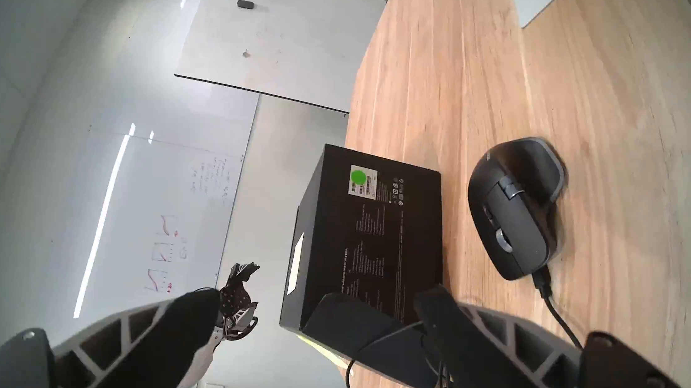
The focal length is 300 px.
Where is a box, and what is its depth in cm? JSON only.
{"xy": [365, 251], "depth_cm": 32.3}
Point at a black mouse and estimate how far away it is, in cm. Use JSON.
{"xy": [501, 186], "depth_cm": 21.1}
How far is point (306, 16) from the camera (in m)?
2.336
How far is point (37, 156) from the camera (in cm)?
200.5
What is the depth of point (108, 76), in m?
2.242
